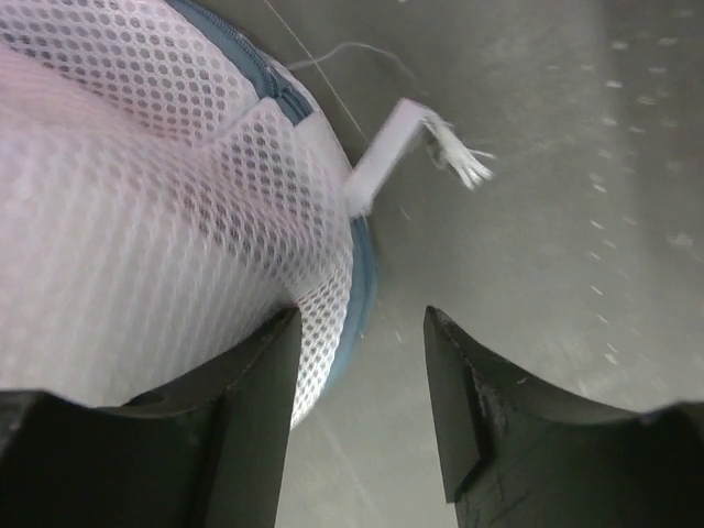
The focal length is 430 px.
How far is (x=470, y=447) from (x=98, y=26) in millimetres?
151

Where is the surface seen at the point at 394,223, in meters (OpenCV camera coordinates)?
(0.014, -0.015, 0.163)

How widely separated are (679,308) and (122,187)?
21.1 cm

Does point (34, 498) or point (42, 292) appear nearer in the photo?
point (34, 498)

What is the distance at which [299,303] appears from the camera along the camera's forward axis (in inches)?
5.65

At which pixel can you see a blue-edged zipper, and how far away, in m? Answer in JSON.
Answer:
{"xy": [270, 88], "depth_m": 0.132}

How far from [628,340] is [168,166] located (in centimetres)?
19.2

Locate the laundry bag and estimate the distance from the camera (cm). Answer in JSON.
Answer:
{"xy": [143, 220], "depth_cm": 10.5}

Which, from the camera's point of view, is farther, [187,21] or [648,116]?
[648,116]

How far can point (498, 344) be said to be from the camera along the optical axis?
184 millimetres

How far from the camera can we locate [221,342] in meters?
0.125

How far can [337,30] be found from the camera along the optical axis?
13.8 cm

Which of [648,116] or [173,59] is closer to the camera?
[173,59]

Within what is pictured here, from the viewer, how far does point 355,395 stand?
0.192m

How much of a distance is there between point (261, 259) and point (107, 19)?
85 mm

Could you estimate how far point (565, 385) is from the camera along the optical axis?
7.62 inches

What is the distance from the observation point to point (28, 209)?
9.5 centimetres

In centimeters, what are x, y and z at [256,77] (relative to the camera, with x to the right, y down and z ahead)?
(-3.1, -5.8, 13.2)

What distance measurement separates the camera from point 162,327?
0.369 feet
